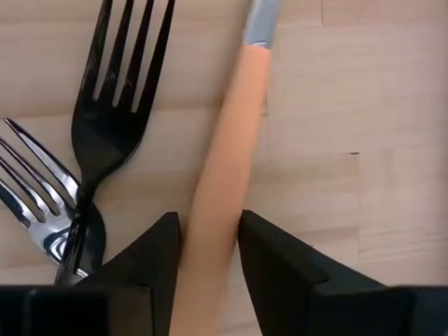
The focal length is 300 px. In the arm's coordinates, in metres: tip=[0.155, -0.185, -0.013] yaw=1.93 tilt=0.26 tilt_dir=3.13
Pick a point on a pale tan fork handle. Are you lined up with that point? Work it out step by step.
Pale tan fork handle: at (227, 140)
Going straight down, the gripper lands at: (212, 219)
Error right in the image ≈ 0.002 m
Error up in the image ≈ 0.029 m
Image right, in the arm's axes = (cos(yaw), sin(yaw)) = (cos(1.93), sin(1.93)) = (-0.352, 0.936)
Image up, in the arm's axes = (-sin(yaw), cos(yaw)) = (-0.936, -0.352)
Move = error right * image right + error up * image up = 0.002 * (-0.352, 0.936) + 0.029 * (-0.936, -0.352) = (-0.028, -0.008) m
Target = tip + move = (0.155, -0.185) + (-0.028, -0.008) = (0.127, -0.193) m
Length of the move = sqrt((-0.028)^2 + (-0.008)^2) = 0.029 m
Lined up (within 0.02 m)? 0.029 >= 0.02, so no
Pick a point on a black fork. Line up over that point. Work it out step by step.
Black fork: at (110, 102)
Going straight down, the gripper lands at: (212, 219)
Error right in the image ≈ -0.035 m
Error up in the image ≈ 0.041 m
Image right, in the arm's axes = (cos(yaw), sin(yaw)) = (cos(1.93), sin(1.93)) = (-0.352, 0.936)
Image up, in the arm's axes = (-sin(yaw), cos(yaw)) = (-0.936, -0.352)
Move = error right * image right + error up * image up = -0.035 * (-0.352, 0.936) + 0.041 * (-0.936, -0.352) = (-0.026, -0.047) m
Target = tip + move = (0.155, -0.185) + (-0.026, -0.047) = (0.129, -0.232) m
Length of the move = sqrt((-0.026)^2 + (-0.047)^2) = 0.054 m
Lined up before the move (within 0.02 m)? 0.054 >= 0.02, so no
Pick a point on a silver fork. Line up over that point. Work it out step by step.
Silver fork: at (52, 231)
Going straight down, the gripper lands at: (212, 219)
Error right in the image ≈ -0.055 m
Error up in the image ≈ -0.001 m
Image right, in the arm's axes = (cos(yaw), sin(yaw)) = (cos(1.93), sin(1.93)) = (-0.352, 0.936)
Image up, in the arm's axes = (-sin(yaw), cos(yaw)) = (-0.936, -0.352)
Move = error right * image right + error up * image up = -0.055 * (-0.352, 0.936) + (-0.001) * (-0.936, -0.352) = (0.020, -0.051) m
Target = tip + move = (0.155, -0.185) + (0.020, -0.051) = (0.175, -0.236) m
Length of the move = sqrt(0.020^2 + (-0.051)^2) = 0.055 m
Lined up before the move (within 0.02 m)? 0.055 >= 0.02, so no
